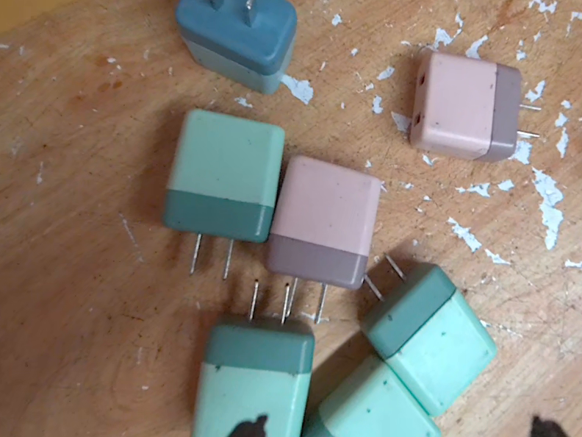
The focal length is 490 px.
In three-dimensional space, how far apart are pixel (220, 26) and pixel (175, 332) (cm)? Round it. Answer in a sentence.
The distance from pixel (220, 26) to pixel (175, 332) is 12 centimetres.
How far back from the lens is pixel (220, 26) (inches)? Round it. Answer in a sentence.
The distance between the lens and pixel (220, 26) is 7 inches.
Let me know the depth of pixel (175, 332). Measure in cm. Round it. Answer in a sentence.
Pixel (175, 332) lies at roughly 23 centimetres from the camera.
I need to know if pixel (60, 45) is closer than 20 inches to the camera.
Yes
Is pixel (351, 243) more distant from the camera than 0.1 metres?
Yes
